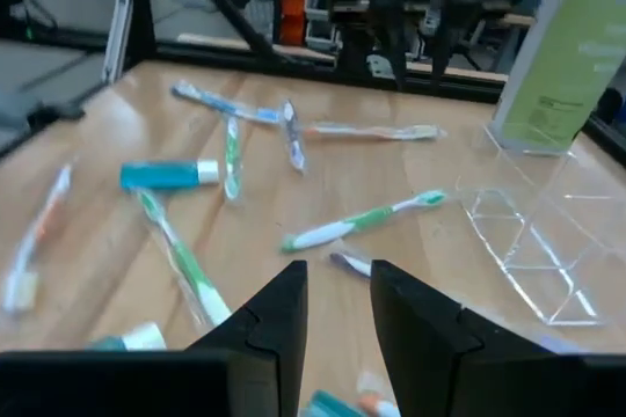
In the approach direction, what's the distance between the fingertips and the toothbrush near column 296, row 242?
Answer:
19.4 centimetres more.
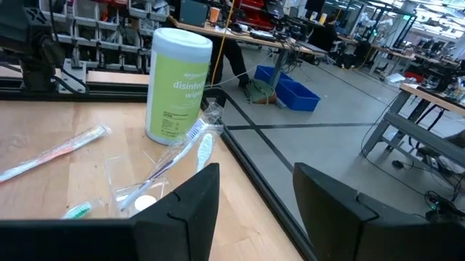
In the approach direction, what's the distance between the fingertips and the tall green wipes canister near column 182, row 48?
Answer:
31.6 centimetres more.
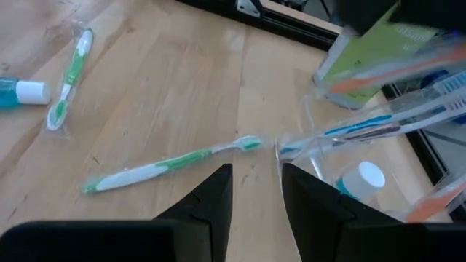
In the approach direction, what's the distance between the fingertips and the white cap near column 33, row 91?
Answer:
12.7 centimetres more.
